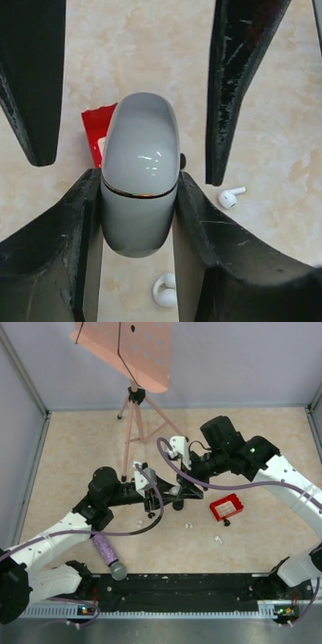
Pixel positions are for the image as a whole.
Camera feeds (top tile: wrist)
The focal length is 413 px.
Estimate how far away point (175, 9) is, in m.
0.597
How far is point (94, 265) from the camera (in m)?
0.106
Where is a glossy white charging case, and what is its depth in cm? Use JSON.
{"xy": [137, 173], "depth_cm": 11.0}
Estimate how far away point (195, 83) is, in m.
0.501
